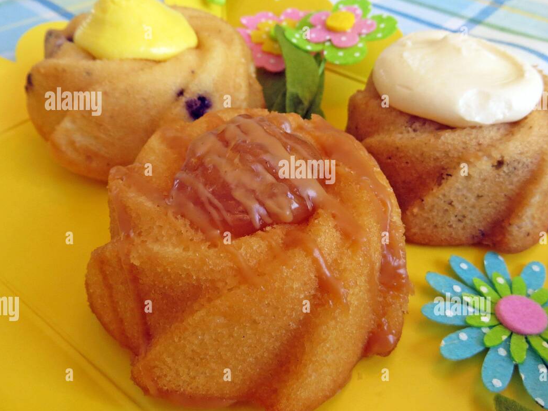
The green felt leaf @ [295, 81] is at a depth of 29.9 cm.
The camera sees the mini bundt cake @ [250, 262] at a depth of 21.3 cm.
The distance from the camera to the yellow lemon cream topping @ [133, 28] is 26.9 cm.
